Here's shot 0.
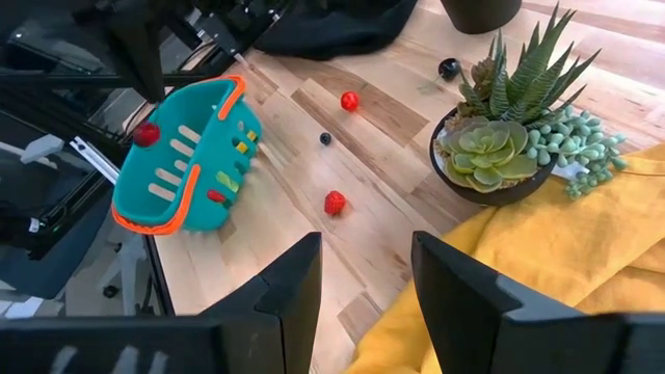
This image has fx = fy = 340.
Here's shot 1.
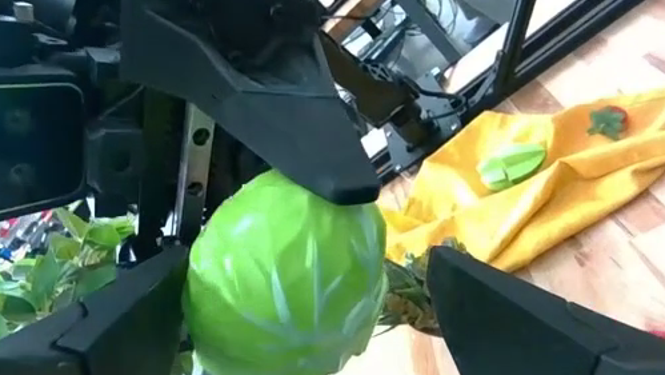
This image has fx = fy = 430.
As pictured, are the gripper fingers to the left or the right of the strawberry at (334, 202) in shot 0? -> Right
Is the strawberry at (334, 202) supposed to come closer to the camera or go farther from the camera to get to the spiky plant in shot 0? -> Closer
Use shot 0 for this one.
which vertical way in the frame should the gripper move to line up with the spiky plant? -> Up
